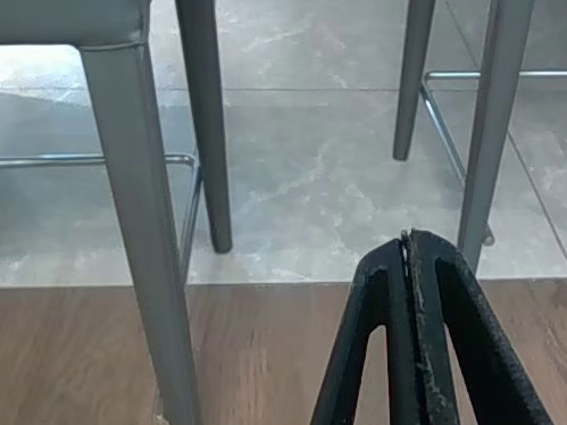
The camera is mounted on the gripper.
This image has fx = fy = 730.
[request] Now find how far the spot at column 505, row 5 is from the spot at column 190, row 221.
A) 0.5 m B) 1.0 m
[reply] A)
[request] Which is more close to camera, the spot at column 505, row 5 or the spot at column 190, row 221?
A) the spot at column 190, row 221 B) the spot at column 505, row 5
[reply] B)
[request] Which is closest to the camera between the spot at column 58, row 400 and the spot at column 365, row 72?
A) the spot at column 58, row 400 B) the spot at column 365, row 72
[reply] A)
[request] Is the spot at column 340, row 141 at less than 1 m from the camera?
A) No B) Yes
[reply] A)
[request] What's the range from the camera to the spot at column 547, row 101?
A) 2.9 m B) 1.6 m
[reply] B)
